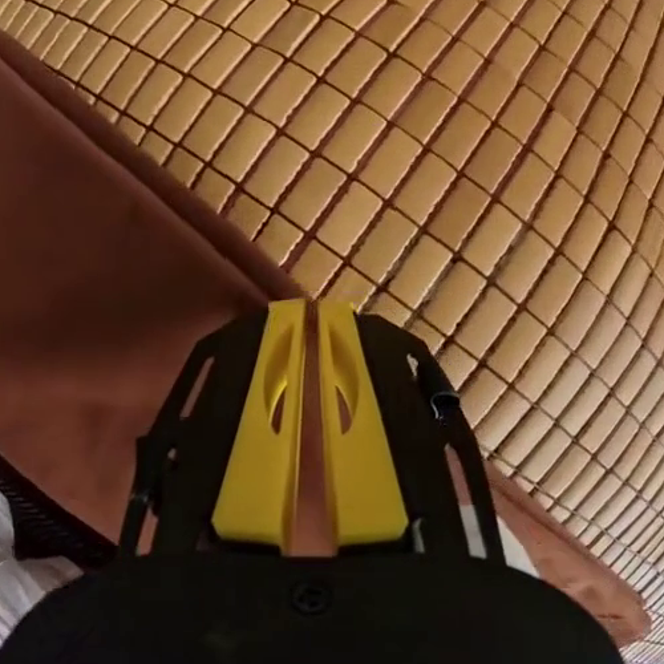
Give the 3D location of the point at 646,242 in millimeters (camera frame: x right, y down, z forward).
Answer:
(189, -50, 173)

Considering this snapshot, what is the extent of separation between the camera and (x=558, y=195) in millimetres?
169

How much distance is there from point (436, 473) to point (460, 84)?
0.189 metres

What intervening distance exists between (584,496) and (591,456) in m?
0.031

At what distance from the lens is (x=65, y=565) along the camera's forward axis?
275 mm

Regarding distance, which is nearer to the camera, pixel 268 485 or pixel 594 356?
pixel 268 485

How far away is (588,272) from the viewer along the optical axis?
175 millimetres

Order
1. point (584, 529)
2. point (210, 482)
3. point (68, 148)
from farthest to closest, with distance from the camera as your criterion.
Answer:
1. point (584, 529)
2. point (68, 148)
3. point (210, 482)

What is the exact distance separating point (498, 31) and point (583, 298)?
0.158 metres

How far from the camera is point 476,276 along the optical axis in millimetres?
177

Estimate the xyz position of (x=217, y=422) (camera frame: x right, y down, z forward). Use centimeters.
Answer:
(-2.5, 2.0, 7.7)

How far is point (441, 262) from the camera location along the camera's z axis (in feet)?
0.579

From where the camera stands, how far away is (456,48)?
0.525ft

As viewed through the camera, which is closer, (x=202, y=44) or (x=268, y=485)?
(x=268, y=485)

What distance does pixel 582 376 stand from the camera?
186 millimetres

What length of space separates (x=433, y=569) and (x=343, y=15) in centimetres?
23.3

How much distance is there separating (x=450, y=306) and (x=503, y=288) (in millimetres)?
30

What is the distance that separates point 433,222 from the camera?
0.173m

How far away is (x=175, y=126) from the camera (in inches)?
6.51

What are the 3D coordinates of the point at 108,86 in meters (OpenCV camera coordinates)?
(-0.126, -0.137, 0.158)

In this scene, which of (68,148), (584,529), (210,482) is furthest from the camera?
(584,529)
